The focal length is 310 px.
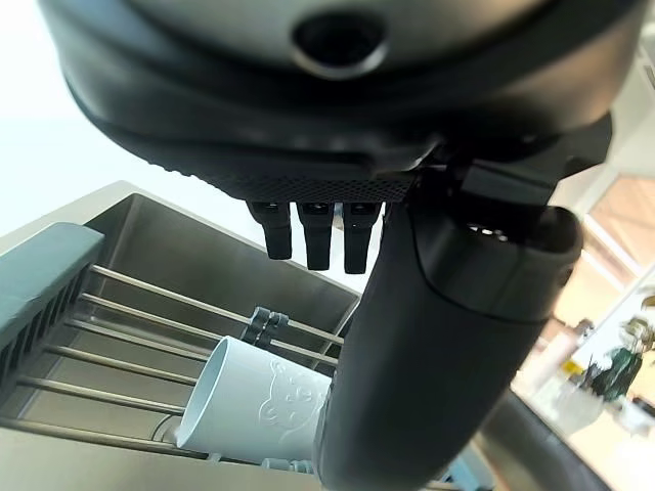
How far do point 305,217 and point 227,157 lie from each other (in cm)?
6.7

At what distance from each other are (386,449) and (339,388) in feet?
0.075

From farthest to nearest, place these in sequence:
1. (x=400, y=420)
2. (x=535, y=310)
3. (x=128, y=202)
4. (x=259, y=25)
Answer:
1. (x=128, y=202)
2. (x=400, y=420)
3. (x=535, y=310)
4. (x=259, y=25)

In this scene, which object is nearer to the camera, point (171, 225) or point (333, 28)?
point (333, 28)

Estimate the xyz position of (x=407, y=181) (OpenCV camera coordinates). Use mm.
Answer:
(17, -20, 81)

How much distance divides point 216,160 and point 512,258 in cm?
6.3

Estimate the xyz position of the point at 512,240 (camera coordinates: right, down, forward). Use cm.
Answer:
(3.4, -0.4, 6.4)

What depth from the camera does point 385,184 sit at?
0.276 ft

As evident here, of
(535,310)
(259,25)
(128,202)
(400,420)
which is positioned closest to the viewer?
(259,25)

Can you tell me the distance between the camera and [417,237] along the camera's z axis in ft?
0.235

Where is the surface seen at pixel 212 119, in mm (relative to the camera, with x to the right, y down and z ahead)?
(-22, -24, 54)

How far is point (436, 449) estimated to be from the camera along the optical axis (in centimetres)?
9.1

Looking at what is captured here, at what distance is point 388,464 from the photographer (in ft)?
0.320

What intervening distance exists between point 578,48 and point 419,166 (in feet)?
0.100

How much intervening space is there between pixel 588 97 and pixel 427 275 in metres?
0.042

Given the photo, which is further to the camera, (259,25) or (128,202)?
(128,202)

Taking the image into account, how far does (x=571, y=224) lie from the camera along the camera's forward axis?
6.9 cm

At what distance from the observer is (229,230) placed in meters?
0.457

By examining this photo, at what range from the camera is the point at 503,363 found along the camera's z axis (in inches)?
2.97

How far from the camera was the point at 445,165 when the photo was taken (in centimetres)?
6.7

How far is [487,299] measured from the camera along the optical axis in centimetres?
6.7
